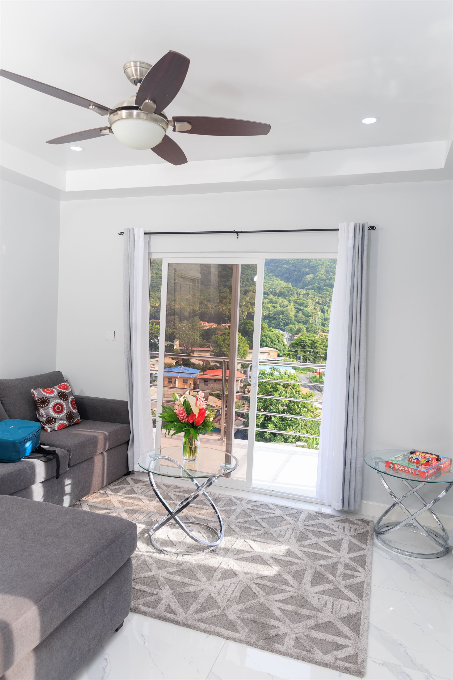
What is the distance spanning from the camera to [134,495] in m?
3.83

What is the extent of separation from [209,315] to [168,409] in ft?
4.50

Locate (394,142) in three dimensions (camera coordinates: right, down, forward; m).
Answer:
(1.22, -1.44, 3.28)

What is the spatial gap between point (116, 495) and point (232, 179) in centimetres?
284

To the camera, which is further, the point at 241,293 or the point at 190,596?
the point at 241,293

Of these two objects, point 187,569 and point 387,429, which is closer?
point 187,569

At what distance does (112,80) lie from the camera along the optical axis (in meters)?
2.62

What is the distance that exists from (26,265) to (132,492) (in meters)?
2.36

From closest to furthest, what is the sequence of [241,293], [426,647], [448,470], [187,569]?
[426,647] → [187,569] → [448,470] → [241,293]

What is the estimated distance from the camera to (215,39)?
216cm

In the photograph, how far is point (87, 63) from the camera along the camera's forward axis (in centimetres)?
245

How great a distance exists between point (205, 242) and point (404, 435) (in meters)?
2.41

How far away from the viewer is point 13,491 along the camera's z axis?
2.97 metres

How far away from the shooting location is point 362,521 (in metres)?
3.58

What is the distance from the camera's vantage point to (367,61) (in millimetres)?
2301

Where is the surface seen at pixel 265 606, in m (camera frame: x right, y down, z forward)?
(0.21, 1.44, 2.44)

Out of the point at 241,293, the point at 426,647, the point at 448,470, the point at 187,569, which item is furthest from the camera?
the point at 241,293

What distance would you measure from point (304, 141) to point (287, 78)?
34.7 inches

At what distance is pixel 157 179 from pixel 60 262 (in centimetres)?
150

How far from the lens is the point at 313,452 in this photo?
4824 mm

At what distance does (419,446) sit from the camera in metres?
3.59

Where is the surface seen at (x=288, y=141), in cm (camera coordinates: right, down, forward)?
(46, -147, 332)

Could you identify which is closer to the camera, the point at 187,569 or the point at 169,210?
the point at 187,569
